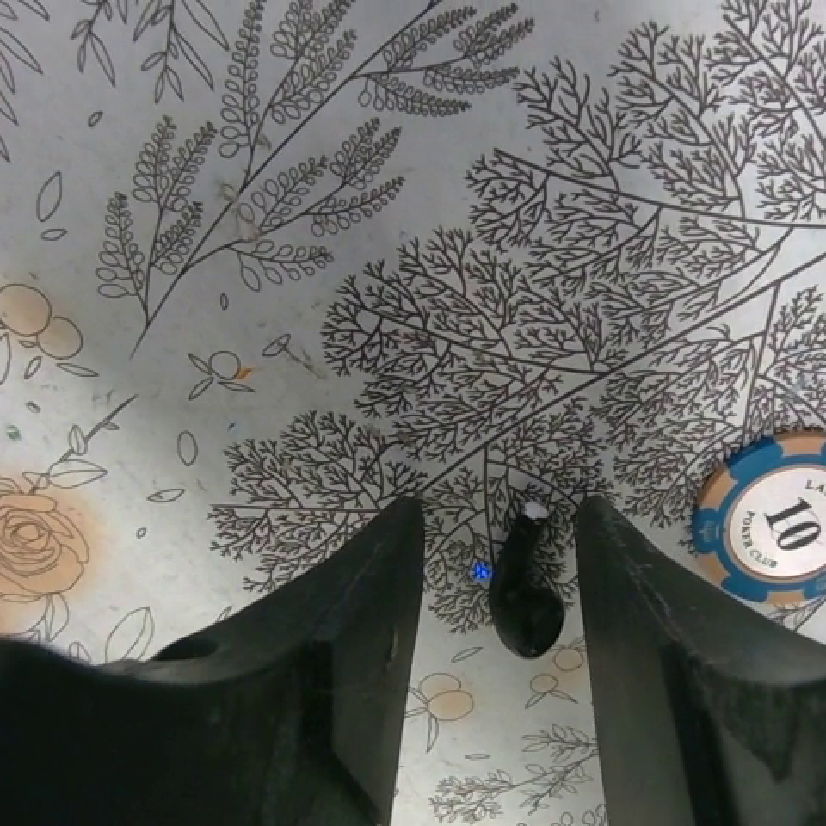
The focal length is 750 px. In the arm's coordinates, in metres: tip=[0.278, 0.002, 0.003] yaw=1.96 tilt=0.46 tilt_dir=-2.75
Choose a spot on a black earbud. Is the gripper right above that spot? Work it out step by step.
Black earbud: at (529, 611)
Where the gripper would land: (498, 507)
Gap right in the image ≈ 0.005 m
Gap up in the image ≈ -0.022 m
Image right, in the arm's axes = (cos(yaw), sin(yaw)) = (cos(1.96), sin(1.96)) = (-0.379, 0.925)
Image up, in the arm's axes = (-sin(yaw), cos(yaw)) = (-0.925, -0.379)
Move = gap right · image right + gap up · image up = 0.005 · (-0.379, 0.925) + (-0.022) · (-0.925, -0.379) = (0.018, 0.013) m
Goal = tip + move = (0.278, 0.002) + (0.018, 0.013) = (0.296, 0.015) m
Length of the move = √(0.018² + 0.013²) = 0.022 m
Lined up (within 0.02 m)? 0.022 ≥ 0.02, so no
